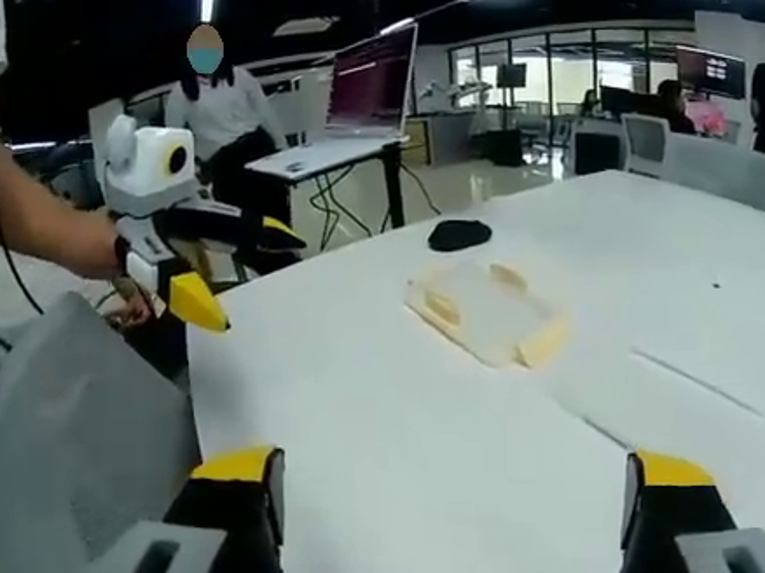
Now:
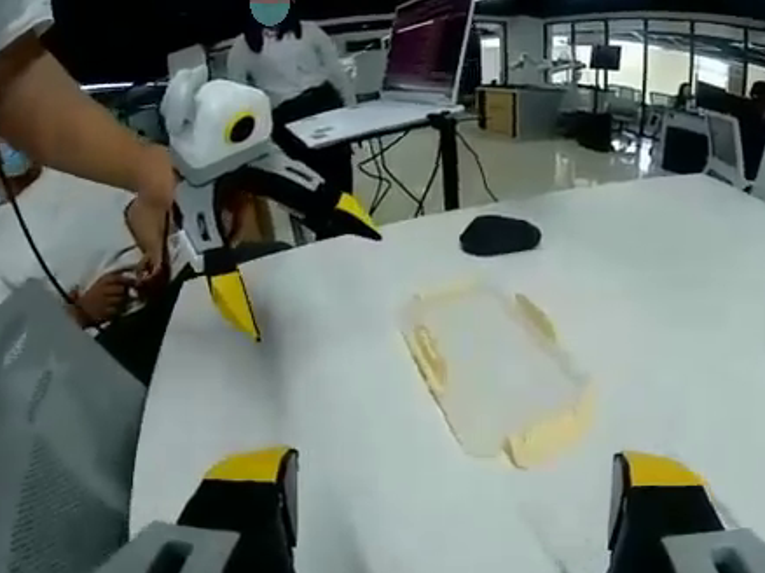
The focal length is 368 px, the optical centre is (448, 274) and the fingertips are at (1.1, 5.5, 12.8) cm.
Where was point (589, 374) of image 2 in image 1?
[561, 307]
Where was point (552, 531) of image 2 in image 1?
[572, 401]
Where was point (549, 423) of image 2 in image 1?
[540, 339]
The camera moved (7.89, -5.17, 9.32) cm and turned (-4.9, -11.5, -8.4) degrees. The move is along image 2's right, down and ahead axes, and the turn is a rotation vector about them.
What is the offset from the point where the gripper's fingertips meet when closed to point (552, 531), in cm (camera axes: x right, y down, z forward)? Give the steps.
Match in image 1: (572, 401)
Lens distortion: too large to triangulate
Estimated depth ~ 16.7 cm
Right of the camera ~ 6.0 cm
Down from the camera ~ 14.8 cm
Offset = (right, down, depth) - fingertips = (6.0, 14.8, 16.7) - (1.1, 5.5, 12.8) = (4.9, 9.3, 3.9) cm
Between the fingers? no
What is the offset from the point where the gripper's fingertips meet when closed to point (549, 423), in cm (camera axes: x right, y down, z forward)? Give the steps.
Match in image 1: (540, 339)
Lens distortion: too large to triangulate
Estimated depth ~ 23.4 cm
Right of the camera ~ 7.0 cm
Down from the camera ~ 10.3 cm
Offset = (right, down, depth) - fingertips = (7.0, 10.3, 23.4) - (1.1, 5.5, 12.8) = (5.9, 4.8, 10.6) cm
Between the fingers? no
